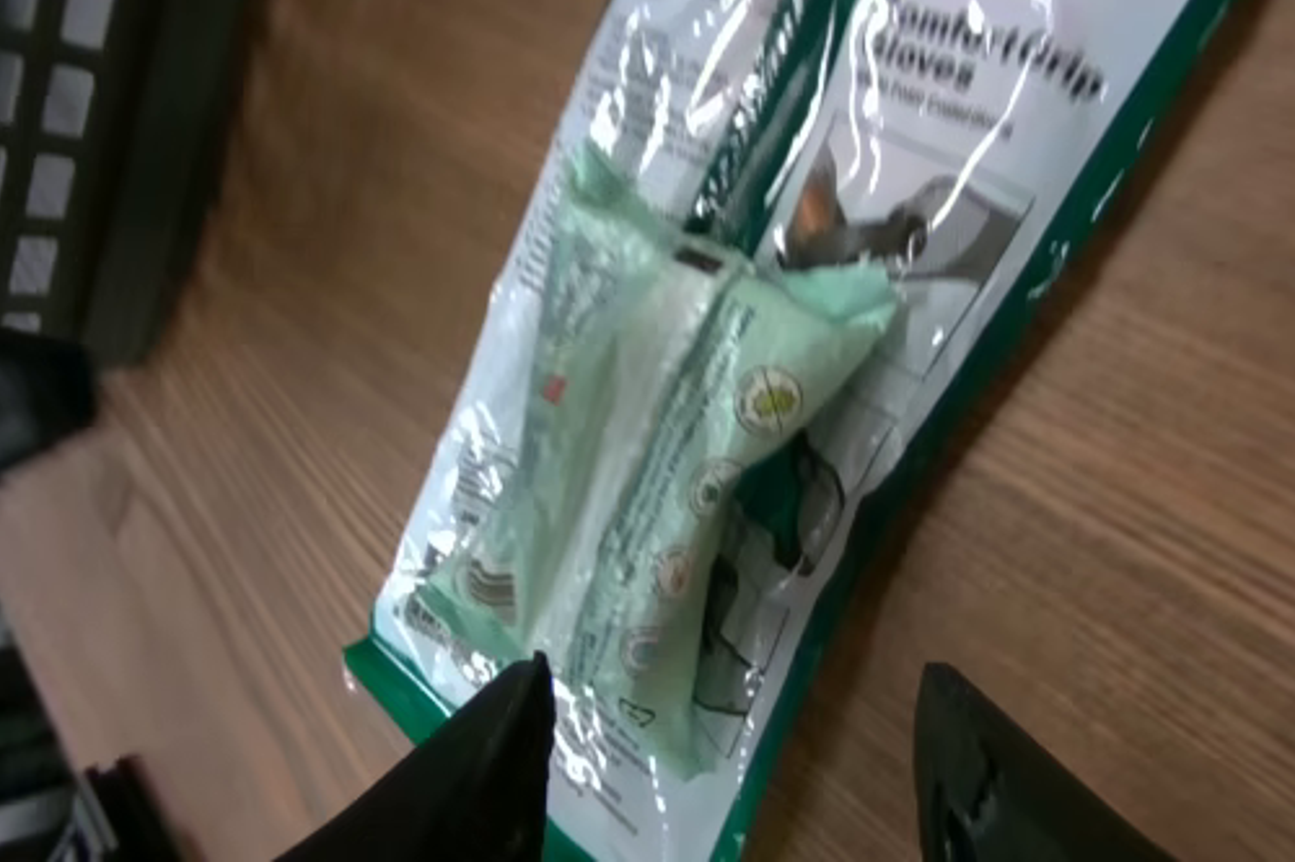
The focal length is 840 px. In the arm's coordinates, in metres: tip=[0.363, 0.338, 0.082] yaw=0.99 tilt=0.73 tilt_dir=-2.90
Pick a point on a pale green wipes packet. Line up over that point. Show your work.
Pale green wipes packet: at (698, 353)
Spot straight below the gripper: (976, 583)
Error right in the picture ≈ -0.039 m
Error up in the picture ≈ 0.045 m
Picture right, in the arm's axes = (cos(yaw), sin(yaw)) = (cos(0.99), sin(0.99)) = (0.549, 0.836)
Picture up, in the arm's axes = (-sin(yaw), cos(yaw)) = (-0.836, 0.549)
Move = error right × picture right + error up × picture up = -0.039 × (0.549, 0.836) + 0.045 × (-0.836, 0.549) = (-0.059, -0.008) m
Target = tip + move = (0.363, 0.338) + (-0.059, -0.008) = (0.304, 0.330) m
Distance to move = √((-0.059)² + (-0.008)²) = 0.060 m
Lined up already (within 0.02 m)? 0.060 ≥ 0.02, so no
